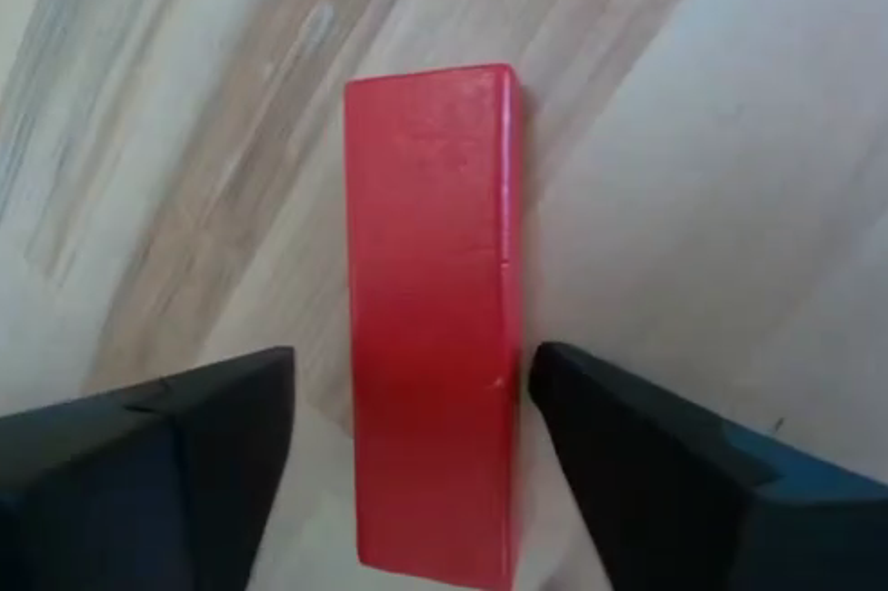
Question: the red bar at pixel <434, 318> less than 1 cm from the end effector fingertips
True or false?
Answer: False.

